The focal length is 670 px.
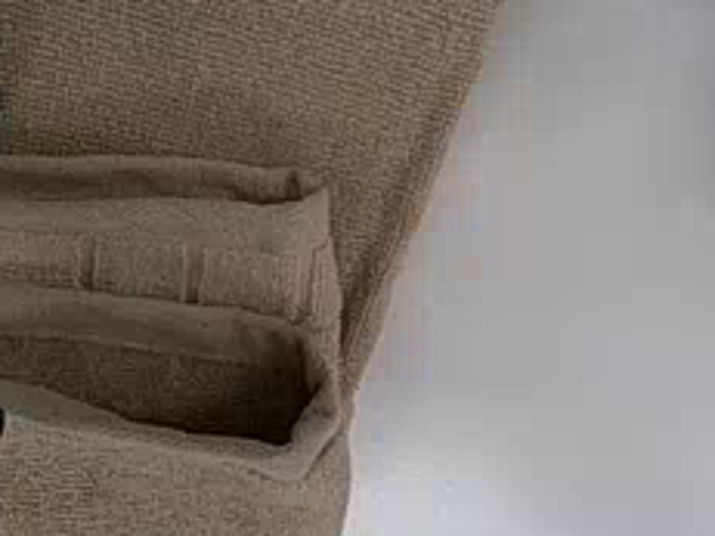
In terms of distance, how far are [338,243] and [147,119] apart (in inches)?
2.91

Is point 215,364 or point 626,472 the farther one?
point 626,472

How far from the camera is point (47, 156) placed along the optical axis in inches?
8.01

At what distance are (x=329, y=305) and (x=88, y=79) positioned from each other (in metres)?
0.10

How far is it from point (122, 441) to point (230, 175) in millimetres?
92

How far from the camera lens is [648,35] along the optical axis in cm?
23.8

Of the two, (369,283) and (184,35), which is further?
(369,283)

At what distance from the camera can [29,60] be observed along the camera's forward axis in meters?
0.18

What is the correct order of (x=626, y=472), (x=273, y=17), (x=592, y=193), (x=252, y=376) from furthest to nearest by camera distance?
(x=626, y=472)
(x=592, y=193)
(x=252, y=376)
(x=273, y=17)

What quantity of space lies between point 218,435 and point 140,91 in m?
0.11

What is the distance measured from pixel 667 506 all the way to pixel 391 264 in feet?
0.64

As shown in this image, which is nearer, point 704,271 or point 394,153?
point 394,153

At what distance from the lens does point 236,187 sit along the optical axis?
0.716 feet

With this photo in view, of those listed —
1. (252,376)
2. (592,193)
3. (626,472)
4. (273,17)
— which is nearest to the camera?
(273,17)

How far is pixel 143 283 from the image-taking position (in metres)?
0.21

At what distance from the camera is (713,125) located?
25.8 cm

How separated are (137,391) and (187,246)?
0.05 meters

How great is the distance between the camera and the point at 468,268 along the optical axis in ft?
0.82

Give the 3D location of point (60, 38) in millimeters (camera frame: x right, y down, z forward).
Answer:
(-85, -66, 181)

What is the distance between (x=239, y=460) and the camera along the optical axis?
197mm

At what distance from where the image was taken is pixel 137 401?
0.21 metres

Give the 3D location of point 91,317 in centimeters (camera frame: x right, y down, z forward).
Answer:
(-8.7, 1.6, 20.9)

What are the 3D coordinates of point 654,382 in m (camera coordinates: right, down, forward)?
(0.119, 0.047, 0.295)
